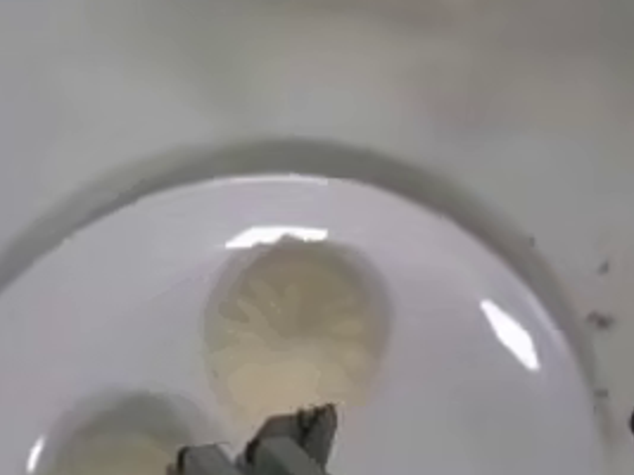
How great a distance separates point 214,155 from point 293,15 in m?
0.08

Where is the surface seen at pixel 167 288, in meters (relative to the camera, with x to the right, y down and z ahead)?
(-0.065, 0.023, 0.366)

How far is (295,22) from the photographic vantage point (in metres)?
0.40

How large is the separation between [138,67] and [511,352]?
0.745 feet

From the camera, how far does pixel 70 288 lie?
14.08 inches

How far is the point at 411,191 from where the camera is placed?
1.280 ft

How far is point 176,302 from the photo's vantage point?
0.37 meters

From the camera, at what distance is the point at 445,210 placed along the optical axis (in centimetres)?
39.0

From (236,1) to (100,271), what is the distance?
14.7cm

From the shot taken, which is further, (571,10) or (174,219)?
(571,10)

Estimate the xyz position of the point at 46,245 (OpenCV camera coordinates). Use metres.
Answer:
(-0.119, 0.004, 0.374)

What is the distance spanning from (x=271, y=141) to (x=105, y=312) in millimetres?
109

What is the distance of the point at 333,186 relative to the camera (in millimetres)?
376

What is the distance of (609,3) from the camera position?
41.4 centimetres

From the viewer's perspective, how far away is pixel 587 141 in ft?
1.32

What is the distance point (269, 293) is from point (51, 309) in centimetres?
9.2

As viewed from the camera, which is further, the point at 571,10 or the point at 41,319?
the point at 571,10

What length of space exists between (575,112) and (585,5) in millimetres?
62

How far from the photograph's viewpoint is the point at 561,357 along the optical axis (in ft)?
1.25

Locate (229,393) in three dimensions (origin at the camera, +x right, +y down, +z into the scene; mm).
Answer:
(-39, 71, 368)
